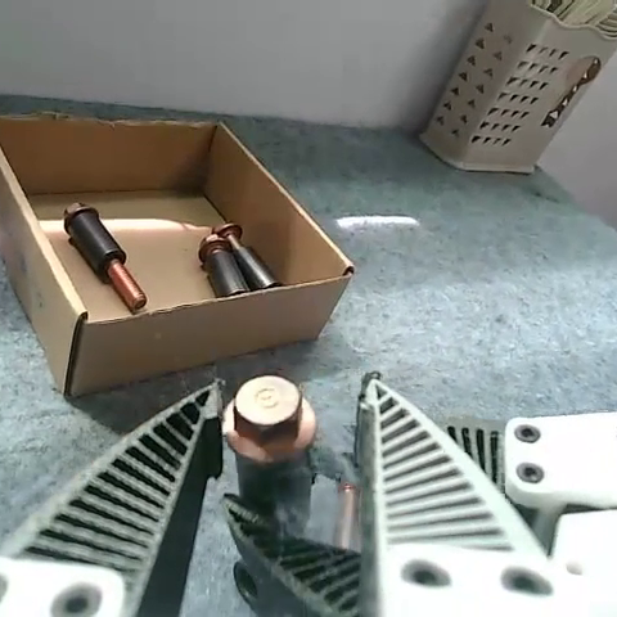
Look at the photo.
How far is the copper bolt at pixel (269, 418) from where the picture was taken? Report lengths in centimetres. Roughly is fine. Roughly 12 cm.
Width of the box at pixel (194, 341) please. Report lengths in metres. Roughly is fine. Roughly 0.16 m.
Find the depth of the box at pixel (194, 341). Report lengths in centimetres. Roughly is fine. Roughly 27 cm.
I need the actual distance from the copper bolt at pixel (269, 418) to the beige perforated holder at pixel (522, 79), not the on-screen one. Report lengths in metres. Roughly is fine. Roughly 0.57 m.
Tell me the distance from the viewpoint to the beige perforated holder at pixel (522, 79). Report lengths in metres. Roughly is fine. Roughly 0.56 m.
